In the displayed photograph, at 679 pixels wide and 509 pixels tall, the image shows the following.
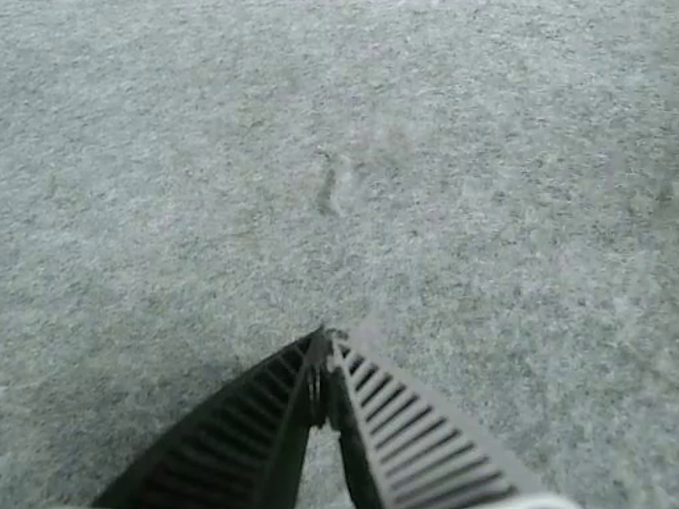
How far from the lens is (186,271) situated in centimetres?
26.0

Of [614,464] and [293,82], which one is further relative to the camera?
[293,82]

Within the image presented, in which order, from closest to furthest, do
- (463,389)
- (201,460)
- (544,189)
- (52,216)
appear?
(201,460) → (463,389) → (544,189) → (52,216)

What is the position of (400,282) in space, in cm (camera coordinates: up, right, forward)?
(-1.1, 2.5, 24.0)

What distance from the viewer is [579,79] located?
316mm

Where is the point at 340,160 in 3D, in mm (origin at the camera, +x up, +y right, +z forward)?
(47, 0, 296)

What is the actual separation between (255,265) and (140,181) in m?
0.09

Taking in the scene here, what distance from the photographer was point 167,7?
1.420 ft

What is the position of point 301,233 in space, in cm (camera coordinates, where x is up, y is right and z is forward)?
(0.9, -1.7, 26.6)

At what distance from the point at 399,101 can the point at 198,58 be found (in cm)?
14.0

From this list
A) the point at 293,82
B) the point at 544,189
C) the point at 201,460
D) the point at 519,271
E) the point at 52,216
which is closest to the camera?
the point at 201,460

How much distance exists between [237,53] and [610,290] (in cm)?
26.8

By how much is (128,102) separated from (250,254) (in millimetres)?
155

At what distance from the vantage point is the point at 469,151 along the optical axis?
0.946 ft

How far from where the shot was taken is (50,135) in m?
0.34

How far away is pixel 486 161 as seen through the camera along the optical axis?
282mm

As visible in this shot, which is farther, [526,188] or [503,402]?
[526,188]

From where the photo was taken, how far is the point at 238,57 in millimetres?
376

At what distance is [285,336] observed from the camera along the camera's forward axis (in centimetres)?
23.0

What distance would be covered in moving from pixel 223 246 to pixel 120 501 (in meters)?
0.19

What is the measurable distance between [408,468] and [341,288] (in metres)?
0.15

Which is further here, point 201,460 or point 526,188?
point 526,188

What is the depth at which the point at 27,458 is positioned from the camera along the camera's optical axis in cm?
21.1
